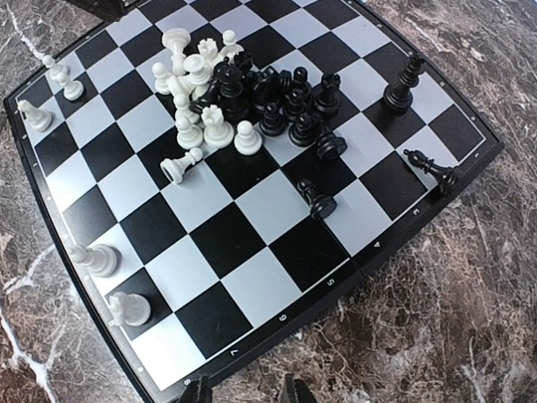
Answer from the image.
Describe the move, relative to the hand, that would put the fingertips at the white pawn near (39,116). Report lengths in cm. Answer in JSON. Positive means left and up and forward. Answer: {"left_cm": 15.0, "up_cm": 6.6, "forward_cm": 15.7}
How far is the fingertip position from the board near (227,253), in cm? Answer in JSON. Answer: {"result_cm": 9.8}
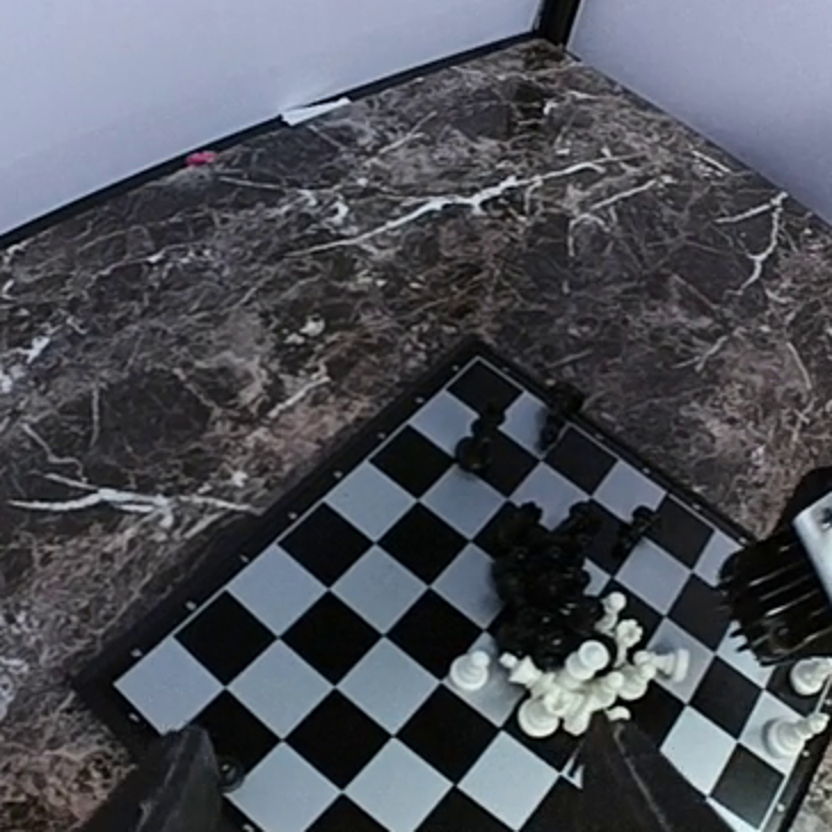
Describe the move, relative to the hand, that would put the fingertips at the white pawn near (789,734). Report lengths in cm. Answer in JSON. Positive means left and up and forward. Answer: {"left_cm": -18.6, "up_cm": -19.8, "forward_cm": 14.0}
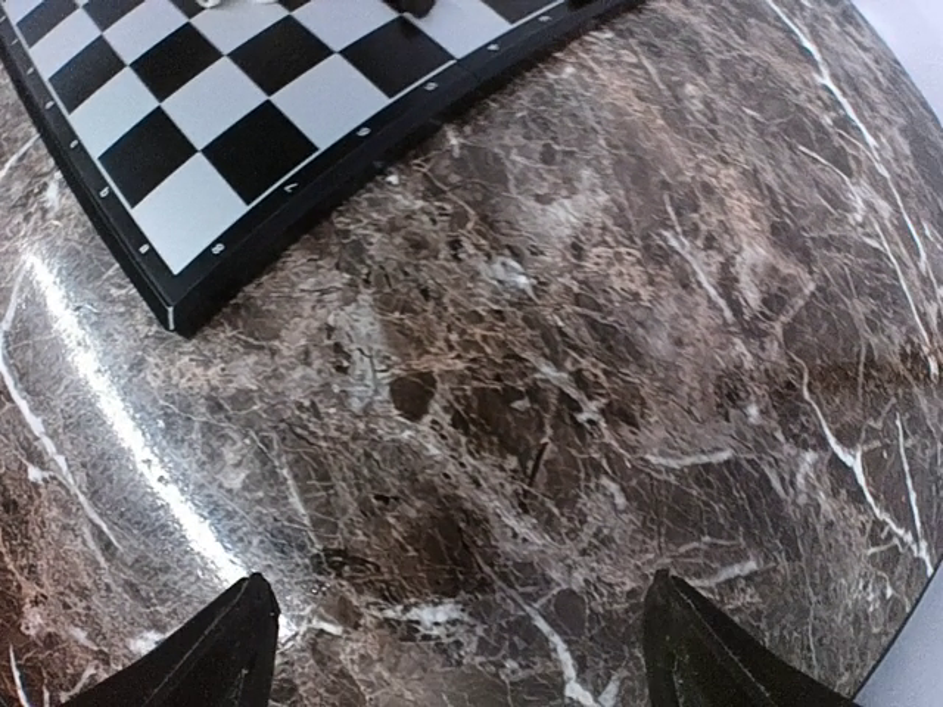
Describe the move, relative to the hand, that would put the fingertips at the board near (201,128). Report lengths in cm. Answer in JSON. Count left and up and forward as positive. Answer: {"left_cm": 9.3, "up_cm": 9.4, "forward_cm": 11.1}
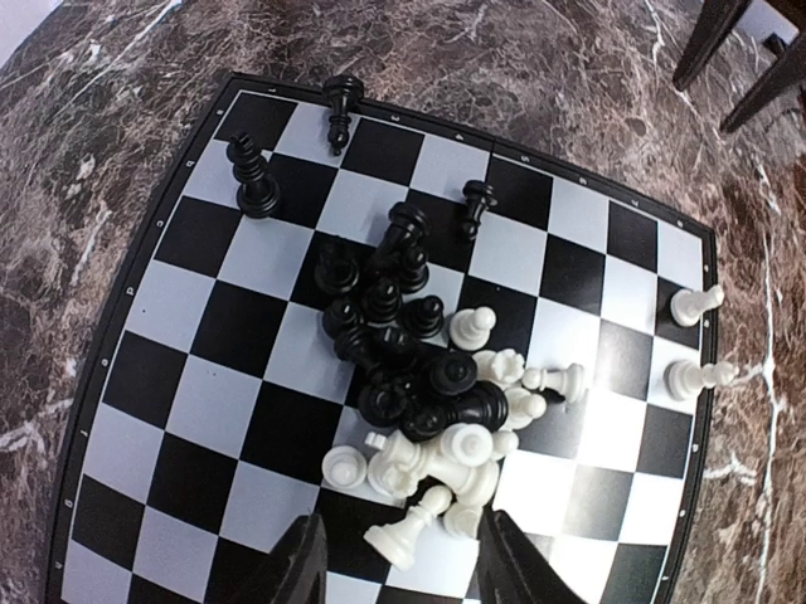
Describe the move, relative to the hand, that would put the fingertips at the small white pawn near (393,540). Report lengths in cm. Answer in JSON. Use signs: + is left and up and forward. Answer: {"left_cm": 0.2, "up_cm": -3.9, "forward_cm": 2.5}
